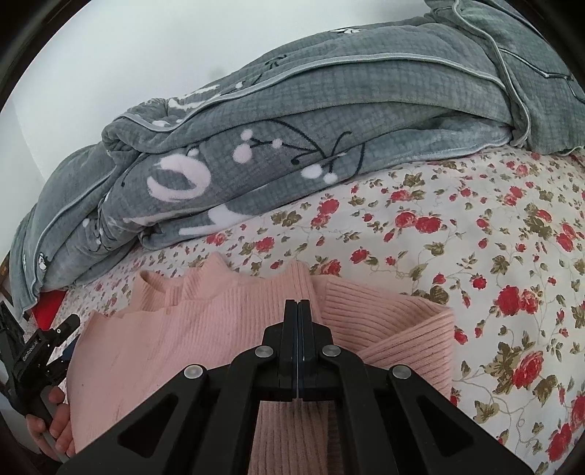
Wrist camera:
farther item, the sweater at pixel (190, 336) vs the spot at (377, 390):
The sweater at pixel (190, 336).
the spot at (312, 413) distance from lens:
3.3 in.
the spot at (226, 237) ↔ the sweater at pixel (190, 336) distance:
5.4 in.
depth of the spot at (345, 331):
4.6 in.
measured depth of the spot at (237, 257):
9.0 in.
